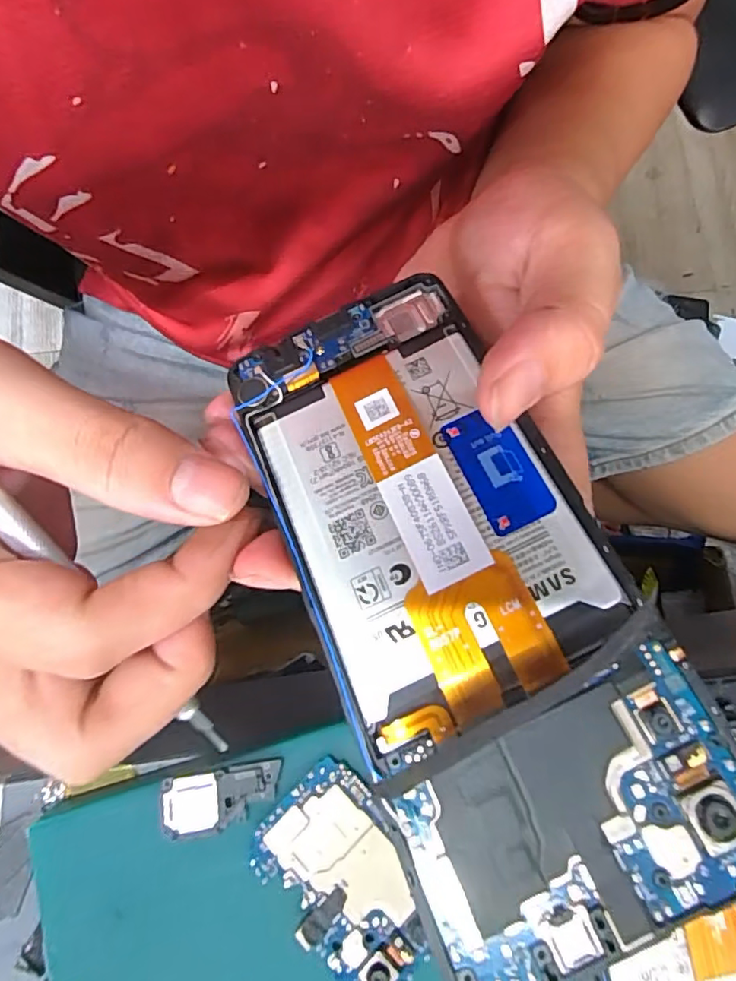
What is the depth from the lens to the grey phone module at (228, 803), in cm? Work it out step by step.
Edges: (160, 811), (277, 788)
Actual size across the view ≈ 4.0 cm
Size in pixels = √((277 - 160)² + (811 - 788)²) = 119 px
Focal length ≈ 550 px
Distance from the camera = focal length × actual size / size in pixels = 550 × 4.0 / 119 = 18.5 cm
